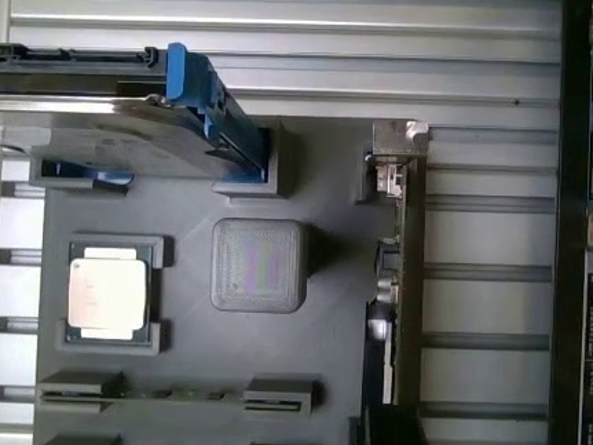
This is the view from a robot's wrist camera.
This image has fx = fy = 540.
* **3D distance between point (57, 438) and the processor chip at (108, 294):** 88 millimeters.
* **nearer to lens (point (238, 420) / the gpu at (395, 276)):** The gpu at (395, 276).
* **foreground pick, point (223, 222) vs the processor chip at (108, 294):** Point (223, 222).
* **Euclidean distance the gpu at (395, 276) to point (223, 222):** 90 millimeters.
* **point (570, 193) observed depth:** 278 millimeters.
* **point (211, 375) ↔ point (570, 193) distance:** 221 millimeters.
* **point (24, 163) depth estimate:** 331 millimeters.
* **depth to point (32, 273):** 328 millimeters.
